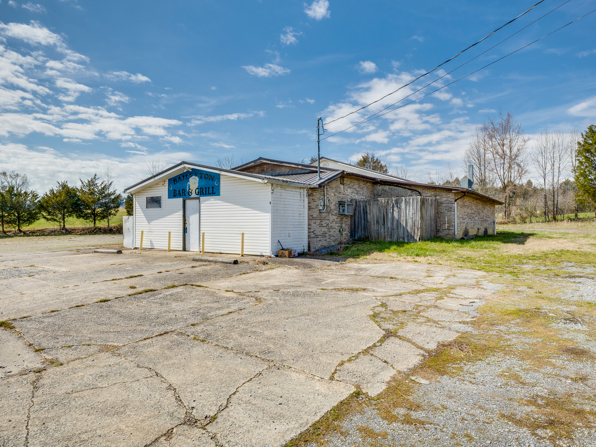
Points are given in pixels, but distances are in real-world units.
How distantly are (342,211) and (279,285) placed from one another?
868 centimetres

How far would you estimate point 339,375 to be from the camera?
2948 mm

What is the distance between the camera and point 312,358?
335 centimetres

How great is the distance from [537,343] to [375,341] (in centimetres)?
189

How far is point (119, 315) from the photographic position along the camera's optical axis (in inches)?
197

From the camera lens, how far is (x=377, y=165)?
138 feet

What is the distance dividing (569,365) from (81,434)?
4266 mm

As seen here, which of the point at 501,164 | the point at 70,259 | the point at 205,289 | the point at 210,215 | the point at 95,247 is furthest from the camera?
the point at 501,164

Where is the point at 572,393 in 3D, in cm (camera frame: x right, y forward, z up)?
(228, 255, -141)

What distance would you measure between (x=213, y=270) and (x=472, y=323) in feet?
22.7

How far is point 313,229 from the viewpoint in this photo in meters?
13.7

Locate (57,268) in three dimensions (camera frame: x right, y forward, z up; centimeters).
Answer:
(-720, 947, -134)

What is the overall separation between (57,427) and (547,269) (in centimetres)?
1082

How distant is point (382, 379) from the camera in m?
2.88

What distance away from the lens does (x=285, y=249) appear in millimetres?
12348

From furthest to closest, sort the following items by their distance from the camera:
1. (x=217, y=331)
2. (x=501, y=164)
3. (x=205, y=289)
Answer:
(x=501, y=164)
(x=205, y=289)
(x=217, y=331)

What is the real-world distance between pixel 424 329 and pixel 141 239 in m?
15.1

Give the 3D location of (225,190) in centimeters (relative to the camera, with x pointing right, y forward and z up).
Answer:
(-303, 1311, 139)

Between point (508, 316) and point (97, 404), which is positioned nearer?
point (97, 404)

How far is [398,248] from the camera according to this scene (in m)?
12.9

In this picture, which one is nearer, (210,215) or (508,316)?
(508,316)

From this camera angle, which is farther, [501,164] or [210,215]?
[501,164]

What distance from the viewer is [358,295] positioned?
20.1 ft
